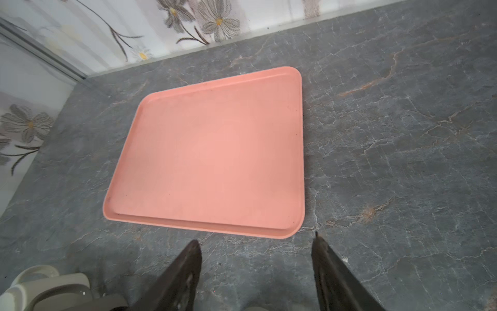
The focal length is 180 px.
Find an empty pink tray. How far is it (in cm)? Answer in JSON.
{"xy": [210, 150], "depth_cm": 31.9}
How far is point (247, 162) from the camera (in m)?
0.286
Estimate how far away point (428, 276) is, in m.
0.179
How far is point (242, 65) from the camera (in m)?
0.378
